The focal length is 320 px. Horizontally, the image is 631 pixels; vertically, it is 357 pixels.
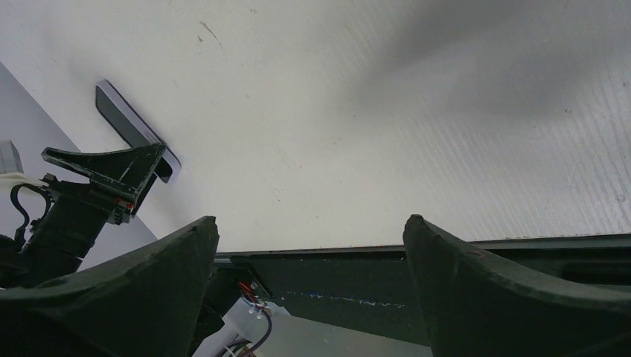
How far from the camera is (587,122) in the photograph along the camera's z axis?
0.150m

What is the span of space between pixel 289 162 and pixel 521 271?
23.2cm

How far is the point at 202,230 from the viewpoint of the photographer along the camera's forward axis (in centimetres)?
12.9

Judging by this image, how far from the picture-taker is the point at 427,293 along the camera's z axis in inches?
4.74

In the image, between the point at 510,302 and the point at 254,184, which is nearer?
the point at 510,302

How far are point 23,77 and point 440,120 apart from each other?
77.2 centimetres

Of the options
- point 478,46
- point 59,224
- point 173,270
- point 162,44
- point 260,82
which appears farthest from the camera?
point 59,224

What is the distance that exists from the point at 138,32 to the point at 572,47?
34.5cm

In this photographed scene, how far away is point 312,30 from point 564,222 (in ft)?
0.622

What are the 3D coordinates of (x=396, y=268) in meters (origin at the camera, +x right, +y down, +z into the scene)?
(0.076, 0.081, 0.301)

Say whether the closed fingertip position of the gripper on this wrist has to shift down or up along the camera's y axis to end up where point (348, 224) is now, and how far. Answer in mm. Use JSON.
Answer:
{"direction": "down", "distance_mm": 22}

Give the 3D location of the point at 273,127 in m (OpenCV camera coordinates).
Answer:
(-0.037, -0.047, 0.281)

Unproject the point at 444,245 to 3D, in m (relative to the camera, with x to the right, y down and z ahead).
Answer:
(0.042, 0.021, 0.105)

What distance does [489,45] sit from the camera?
15.4 cm

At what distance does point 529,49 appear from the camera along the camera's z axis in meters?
0.146

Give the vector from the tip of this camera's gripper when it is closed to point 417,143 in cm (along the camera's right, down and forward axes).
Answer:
(6.7, -4.3, 5.9)

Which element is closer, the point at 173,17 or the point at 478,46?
the point at 478,46

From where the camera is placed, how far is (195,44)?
10.80 inches

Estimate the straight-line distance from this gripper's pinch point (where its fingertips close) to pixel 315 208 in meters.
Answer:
0.166

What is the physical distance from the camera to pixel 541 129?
0.533ft

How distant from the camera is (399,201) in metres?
0.247

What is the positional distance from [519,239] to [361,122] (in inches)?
5.10

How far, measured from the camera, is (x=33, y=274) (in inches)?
12.84

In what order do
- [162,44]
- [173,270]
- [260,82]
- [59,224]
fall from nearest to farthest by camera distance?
[173,270], [260,82], [162,44], [59,224]

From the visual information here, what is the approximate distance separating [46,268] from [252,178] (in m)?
0.234

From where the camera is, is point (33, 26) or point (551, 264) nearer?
point (551, 264)

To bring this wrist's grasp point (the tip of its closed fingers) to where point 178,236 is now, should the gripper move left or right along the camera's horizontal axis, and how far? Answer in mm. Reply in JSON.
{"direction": "left", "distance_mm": 47}
